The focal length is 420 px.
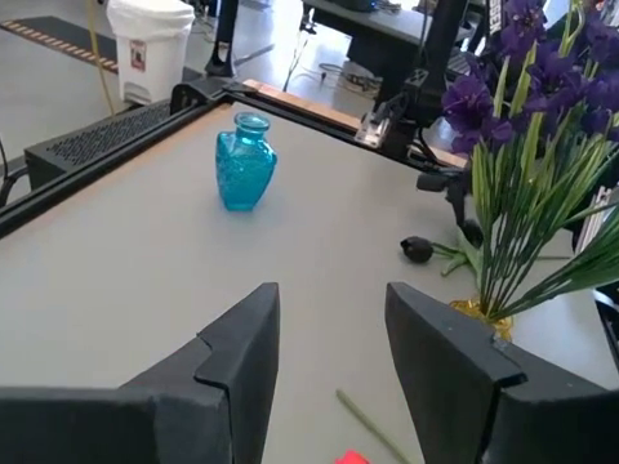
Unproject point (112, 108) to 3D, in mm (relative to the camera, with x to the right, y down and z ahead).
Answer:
(-1172, -733, 2447)

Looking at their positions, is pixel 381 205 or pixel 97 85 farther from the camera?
pixel 97 85

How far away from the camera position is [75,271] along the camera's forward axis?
429 millimetres

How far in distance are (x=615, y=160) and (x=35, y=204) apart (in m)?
0.584

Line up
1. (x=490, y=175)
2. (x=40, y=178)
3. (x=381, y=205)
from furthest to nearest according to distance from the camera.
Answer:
(x=40, y=178) → (x=381, y=205) → (x=490, y=175)

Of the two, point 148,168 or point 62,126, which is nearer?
point 148,168

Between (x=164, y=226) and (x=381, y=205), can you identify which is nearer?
(x=164, y=226)

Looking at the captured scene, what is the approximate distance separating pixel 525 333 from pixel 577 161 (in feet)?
0.983

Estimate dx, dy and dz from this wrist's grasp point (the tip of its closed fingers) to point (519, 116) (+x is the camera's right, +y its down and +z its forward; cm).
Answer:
(14.3, -10.3, 19.2)

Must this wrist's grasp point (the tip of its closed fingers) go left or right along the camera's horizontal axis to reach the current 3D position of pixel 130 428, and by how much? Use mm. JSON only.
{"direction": "left", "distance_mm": 22}

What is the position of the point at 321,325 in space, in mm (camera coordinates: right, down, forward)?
(13, 104, 466)

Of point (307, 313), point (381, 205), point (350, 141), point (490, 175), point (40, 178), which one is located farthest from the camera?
point (40, 178)

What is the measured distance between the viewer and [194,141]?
70.9cm

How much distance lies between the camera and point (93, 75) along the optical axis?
273.1 cm

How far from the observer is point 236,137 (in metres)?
0.532

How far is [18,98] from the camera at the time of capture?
224.5 cm

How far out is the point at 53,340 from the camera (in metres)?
0.359

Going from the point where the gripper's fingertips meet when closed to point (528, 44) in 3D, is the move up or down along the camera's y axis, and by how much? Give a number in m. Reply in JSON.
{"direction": "up", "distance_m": 0.150}

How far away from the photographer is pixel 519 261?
379 millimetres

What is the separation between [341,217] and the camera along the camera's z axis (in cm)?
64.9

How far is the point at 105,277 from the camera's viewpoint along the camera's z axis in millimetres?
434

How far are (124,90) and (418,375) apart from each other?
2.873 meters

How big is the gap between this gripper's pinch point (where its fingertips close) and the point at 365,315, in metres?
0.402

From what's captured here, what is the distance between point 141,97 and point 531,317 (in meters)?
2.535

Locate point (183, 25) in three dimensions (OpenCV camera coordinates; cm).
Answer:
(-70.3, -115.4, 230.7)

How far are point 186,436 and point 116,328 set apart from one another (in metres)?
0.393

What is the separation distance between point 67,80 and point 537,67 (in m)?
2.944
